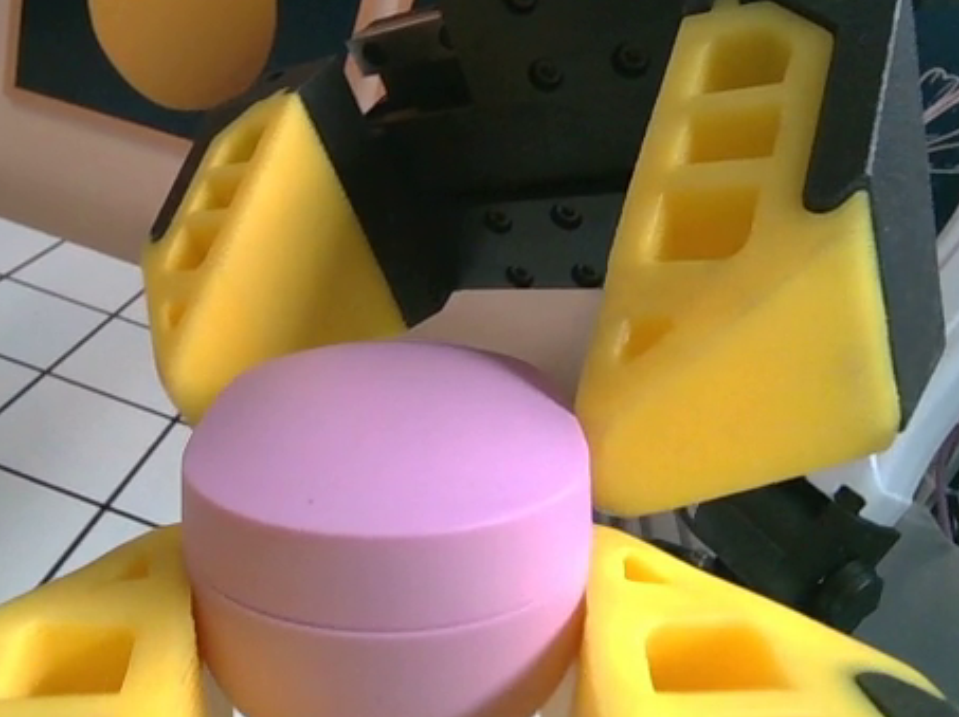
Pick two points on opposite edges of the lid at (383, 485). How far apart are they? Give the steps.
Physical size ≈ 3.6 cm
Endpoints: (183, 485), (589, 485)
Apparent size = 589 - 183 = 406 px
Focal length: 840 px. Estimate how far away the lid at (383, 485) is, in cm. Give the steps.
Distance from the camera = focal length · physical size / apparent size = 840 · 3.6 / 406 = 7.4 cm
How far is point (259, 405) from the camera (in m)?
0.085
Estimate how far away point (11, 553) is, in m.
0.443
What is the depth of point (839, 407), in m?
0.092
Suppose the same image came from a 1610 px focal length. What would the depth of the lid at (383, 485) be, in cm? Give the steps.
Distance from the camera = focal length · physical size / apparent size = 1610 · 3.6 / 406 = 14.3 cm
